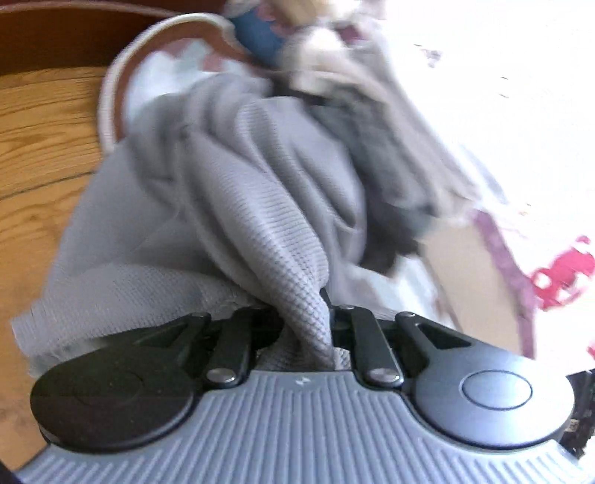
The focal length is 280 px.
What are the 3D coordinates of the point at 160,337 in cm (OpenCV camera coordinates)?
(-4.5, 3.3, 7.7)

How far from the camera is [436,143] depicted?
240 millimetres

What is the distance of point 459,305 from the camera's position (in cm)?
64.6

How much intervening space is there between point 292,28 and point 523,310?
0.79 meters

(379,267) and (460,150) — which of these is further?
(379,267)

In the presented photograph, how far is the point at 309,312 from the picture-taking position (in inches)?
3.55

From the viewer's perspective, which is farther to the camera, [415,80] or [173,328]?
[415,80]

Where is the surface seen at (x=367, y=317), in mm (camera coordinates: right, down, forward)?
(24, 30, 95)

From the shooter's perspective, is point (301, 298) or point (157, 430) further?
point (301, 298)

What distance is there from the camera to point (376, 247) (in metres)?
0.31

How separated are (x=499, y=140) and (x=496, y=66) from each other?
0.591 ft

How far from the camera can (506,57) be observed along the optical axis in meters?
0.41

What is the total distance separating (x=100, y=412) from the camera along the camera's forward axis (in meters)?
0.04

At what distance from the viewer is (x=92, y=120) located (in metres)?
0.19

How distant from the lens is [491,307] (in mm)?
599

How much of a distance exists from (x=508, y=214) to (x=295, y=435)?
0.67m

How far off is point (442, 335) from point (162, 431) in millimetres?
84
